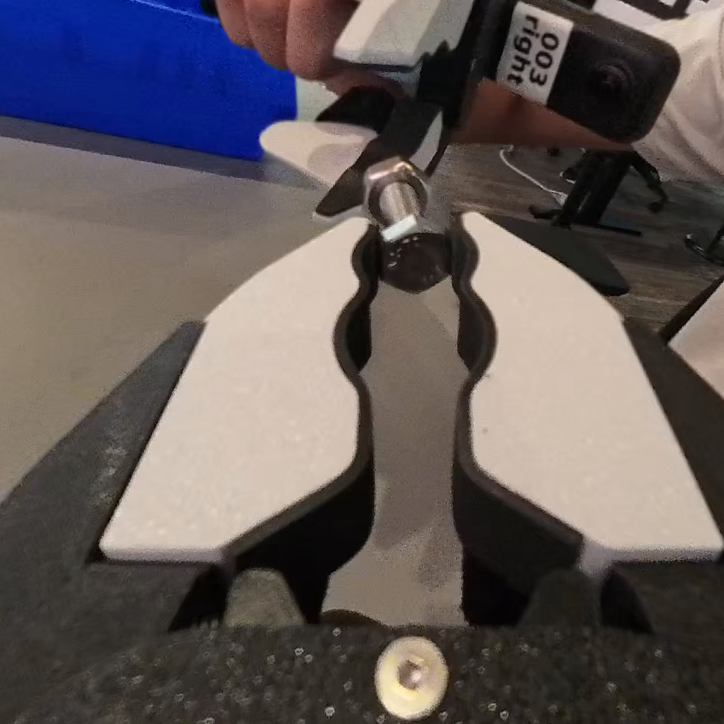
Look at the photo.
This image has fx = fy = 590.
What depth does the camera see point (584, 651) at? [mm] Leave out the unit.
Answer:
54
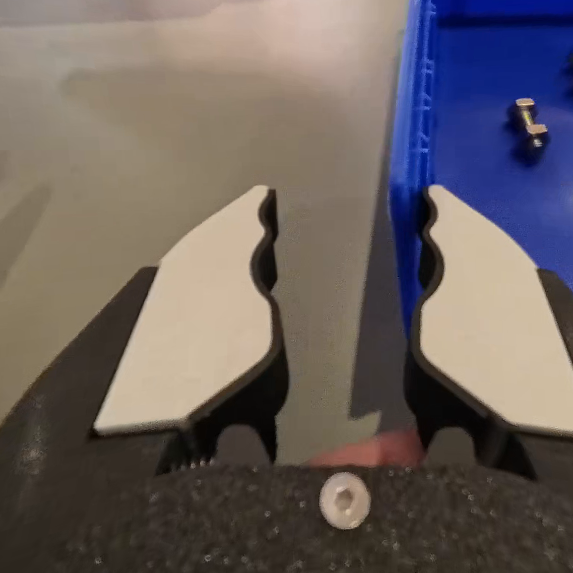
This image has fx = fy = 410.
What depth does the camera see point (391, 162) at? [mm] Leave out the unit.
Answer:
117
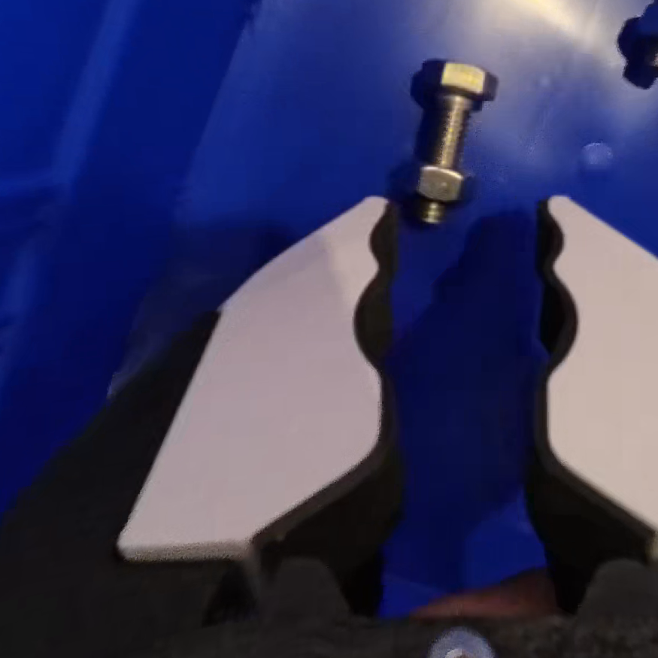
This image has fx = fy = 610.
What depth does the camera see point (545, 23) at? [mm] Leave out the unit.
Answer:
132
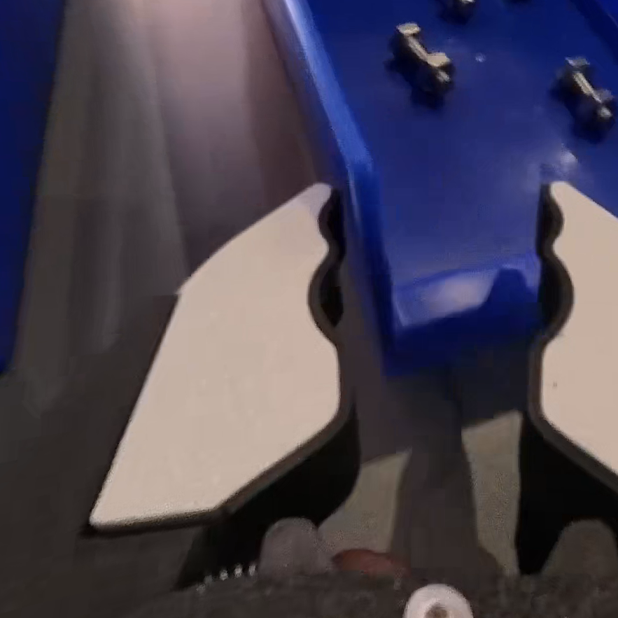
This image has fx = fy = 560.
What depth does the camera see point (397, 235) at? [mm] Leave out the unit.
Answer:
211
